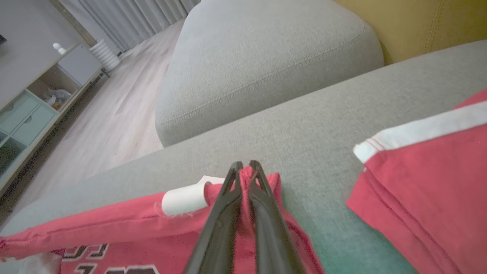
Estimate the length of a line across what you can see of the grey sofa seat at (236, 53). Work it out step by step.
Actual size ~ 49.9 cm
Edge pixels: (163, 81), (350, 11)
Size in pixels = sqrt((350 - 163)**2 + (81 - 11)**2) = 200 px
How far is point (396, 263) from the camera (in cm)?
11.3
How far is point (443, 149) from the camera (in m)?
0.113
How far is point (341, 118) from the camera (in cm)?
20.4
